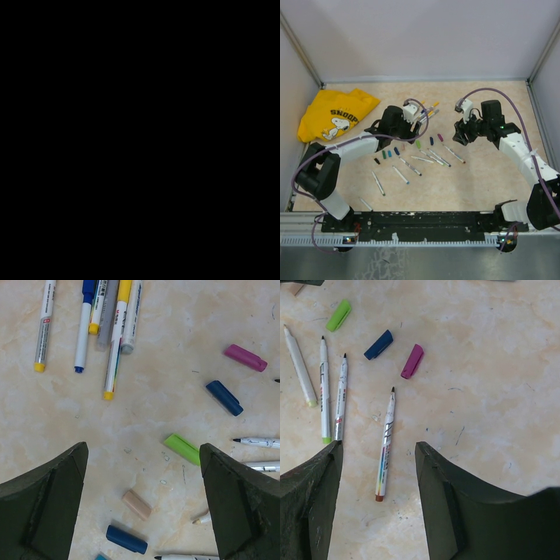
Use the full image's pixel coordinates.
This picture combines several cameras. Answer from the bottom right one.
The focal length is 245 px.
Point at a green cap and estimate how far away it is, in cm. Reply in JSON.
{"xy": [338, 315], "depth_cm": 30.1}
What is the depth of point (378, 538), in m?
0.288
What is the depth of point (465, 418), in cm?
28.9
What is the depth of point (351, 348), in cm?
30.6
